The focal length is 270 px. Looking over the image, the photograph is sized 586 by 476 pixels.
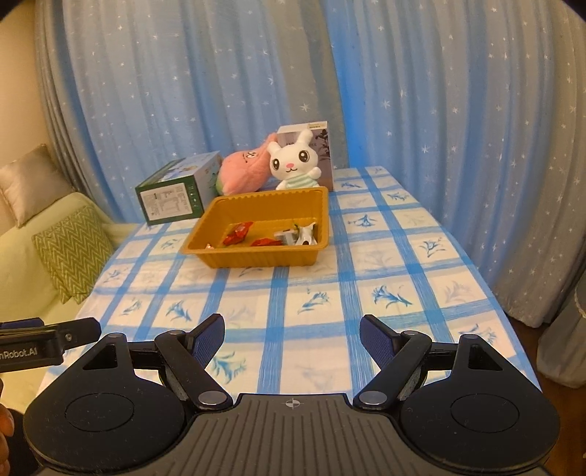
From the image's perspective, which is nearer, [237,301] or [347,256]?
[237,301]

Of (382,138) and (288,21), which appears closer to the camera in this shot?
(288,21)

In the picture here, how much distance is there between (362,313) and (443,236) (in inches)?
10.52

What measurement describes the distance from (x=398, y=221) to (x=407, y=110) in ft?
1.38

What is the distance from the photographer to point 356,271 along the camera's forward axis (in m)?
0.47

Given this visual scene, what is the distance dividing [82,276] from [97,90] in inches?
36.96

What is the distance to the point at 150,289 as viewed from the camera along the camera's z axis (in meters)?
0.51

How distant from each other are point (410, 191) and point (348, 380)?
769 mm

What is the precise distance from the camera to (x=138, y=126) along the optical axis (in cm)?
101.8

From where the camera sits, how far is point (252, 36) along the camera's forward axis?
2.370 ft

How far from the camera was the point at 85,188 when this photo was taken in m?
1.26

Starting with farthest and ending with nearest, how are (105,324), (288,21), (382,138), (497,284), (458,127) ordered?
(497,284)
(382,138)
(458,127)
(288,21)
(105,324)

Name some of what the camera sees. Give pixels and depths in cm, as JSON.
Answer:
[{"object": "bench", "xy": [385, 256], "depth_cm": 48.6}]

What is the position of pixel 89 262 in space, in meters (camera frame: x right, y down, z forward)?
(-1.002, 0.047, 1.090)

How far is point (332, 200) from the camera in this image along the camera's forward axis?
0.70 meters

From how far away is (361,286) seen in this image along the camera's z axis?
0.44m

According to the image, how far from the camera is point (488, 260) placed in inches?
38.17

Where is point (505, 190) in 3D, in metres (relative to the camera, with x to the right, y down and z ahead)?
(0.798, -0.235, 0.779)
